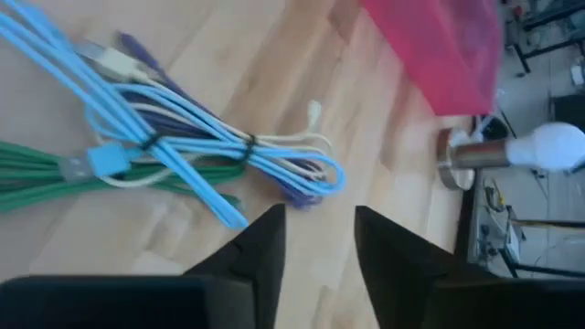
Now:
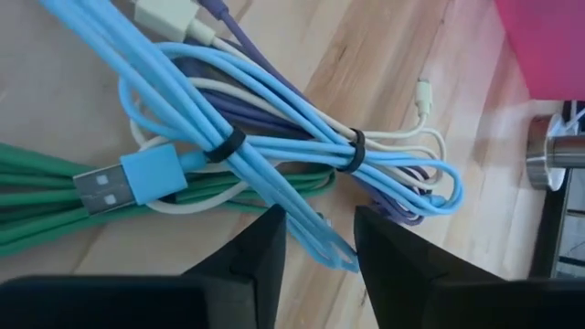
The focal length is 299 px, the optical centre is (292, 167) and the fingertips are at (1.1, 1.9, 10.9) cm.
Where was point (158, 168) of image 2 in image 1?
[111, 157]
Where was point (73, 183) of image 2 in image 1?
[57, 164]
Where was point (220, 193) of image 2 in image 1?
[155, 174]
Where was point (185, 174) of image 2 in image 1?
[130, 161]
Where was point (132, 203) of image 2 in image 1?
[93, 175]
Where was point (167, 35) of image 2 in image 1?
[116, 78]
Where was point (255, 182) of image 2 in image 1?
[172, 166]
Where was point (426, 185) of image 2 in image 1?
[312, 172]
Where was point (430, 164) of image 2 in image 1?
[313, 157]
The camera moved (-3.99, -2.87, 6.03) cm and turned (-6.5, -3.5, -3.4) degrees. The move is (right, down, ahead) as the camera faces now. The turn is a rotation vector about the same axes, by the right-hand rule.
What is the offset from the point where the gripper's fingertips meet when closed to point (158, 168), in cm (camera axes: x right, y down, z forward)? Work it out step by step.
Match in image 1: (111, 157)
Lens distortion: small
With the camera's turn undone = (111, 157) rotated by (6.5, 3.5, 3.4) degrees = (135, 114)
Shift in y = 114 − 168 = -54 px
Pixels from centre = 114 − 167 = -53 px
Depth = (focal length × move down − pixels from centre × move ahead) ÷ shift = (299 × (-2.87) − (-53) × 6.03) ÷ (-54) = (-858.13 − (-319.59)) ÷ (-54) = -538.54 ÷ (-54) = 10.0 cm
Right of the camera = (x − centre x) × depth ÷ focal length = (158 − 292) × 10.0 ÷ 299 = -4.5 cm
Down from the camera = (y − centre y) × depth ÷ focal length = (168 − 167) × 10.0 ÷ 299 = 0.0 cm
From the fingertips = (right, down, depth) − fingertips = (-4.5, 0.0, 10.0) − (1.1, 1.9, 10.9) = (-5.6, -1.9, -0.9) cm
Between the fingers? no
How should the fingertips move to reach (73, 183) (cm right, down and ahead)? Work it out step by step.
Match in image 1: (57, 164)
Lens distortion: small
With the camera's turn undone = (57, 164) rotated by (6.5, 3.5, 3.4) degrees = (85, 118)
Shift in y = 118 − 183 = -65 px
Pixels from centre = 118 − 167 = -49 px
Depth = (focal length × move down − pixels from centre × move ahead) ÷ shift = (299 × (-2.87) − (-49) × 6.03) ÷ (-65) = (-858.13 − (-295.47)) ÷ (-65) = -562.66 ÷ (-65) = 8.7 cm
Right of the camera = (x − centre x) × depth ÷ focal length = (73 − 292) × 8.7 ÷ 299 = -6.4 cm
Down from the camera = (y − centre y) × depth ÷ focal length = (183 − 167) × 8.7 ÷ 299 = 0.5 cm
From the fingertips = (right, down, depth) − fingertips = (-6.4, 0.5, 8.7) − (1.1, 1.9, 10.9) = (-7.5, -1.4, -2.2) cm
Between the fingers? no
